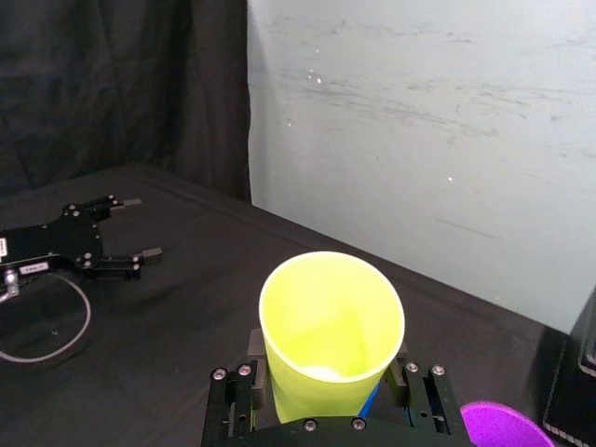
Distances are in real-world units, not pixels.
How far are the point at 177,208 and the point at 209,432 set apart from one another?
57.0cm

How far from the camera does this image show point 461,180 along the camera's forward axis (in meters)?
0.676

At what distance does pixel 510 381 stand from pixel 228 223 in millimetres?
446

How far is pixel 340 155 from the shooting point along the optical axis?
0.830 meters

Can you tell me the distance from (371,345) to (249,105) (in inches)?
30.48

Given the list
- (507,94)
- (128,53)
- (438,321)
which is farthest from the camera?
(128,53)

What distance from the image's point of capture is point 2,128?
0.638 m

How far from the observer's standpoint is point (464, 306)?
1.472 ft

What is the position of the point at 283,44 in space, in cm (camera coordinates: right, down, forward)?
(-4.1, -41.5, 81.6)

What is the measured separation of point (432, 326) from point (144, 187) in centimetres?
58.8

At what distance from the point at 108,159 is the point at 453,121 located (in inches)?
27.91

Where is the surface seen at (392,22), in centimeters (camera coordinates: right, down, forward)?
(16.2, -37.0, 65.0)

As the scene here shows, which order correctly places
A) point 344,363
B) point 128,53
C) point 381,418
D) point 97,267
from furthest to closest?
point 128,53 > point 97,267 > point 381,418 > point 344,363

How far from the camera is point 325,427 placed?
0.378 ft

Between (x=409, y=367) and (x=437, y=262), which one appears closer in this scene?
(x=409, y=367)

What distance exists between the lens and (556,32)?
20.25 inches

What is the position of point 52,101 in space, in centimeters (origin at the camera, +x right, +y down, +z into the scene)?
(-46.2, -23.7, 67.4)

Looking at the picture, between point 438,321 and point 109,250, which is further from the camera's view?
point 109,250

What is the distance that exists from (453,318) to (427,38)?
47.5 cm

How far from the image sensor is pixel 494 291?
716 millimetres

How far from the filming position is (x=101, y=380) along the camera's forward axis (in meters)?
0.348

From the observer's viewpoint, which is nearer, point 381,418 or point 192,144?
point 381,418

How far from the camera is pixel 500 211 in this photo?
65.2cm
